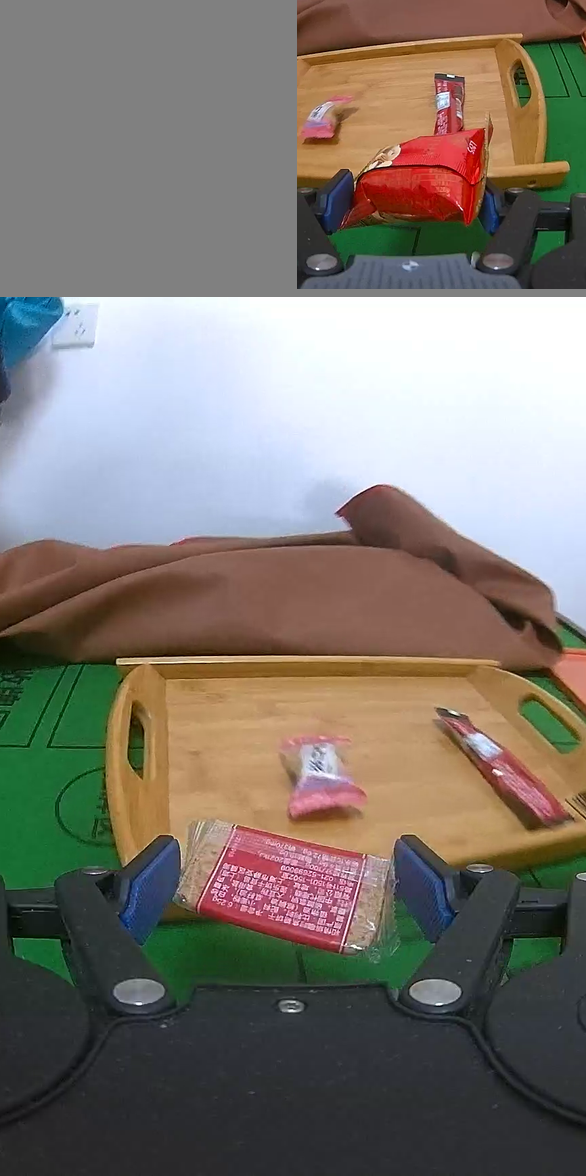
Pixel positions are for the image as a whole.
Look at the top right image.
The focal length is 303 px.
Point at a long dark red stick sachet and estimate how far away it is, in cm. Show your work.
Pixel: (449, 104)
Endpoints: (435, 104), (464, 104)
Span in the image = 464 − 435 = 29 px
Actual span ≈ 3.0 cm
Depth = focal length × actual span / span in the image = 303 × 3.0 / 29 = 31.3 cm
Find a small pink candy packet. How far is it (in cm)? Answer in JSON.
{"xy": [324, 122], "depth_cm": 31.5}
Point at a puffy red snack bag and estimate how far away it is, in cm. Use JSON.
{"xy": [419, 181], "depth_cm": 11.2}
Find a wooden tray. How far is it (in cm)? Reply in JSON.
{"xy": [360, 141], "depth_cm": 31.6}
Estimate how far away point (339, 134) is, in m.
0.330
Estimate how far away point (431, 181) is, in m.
0.110
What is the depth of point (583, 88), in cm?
33.0
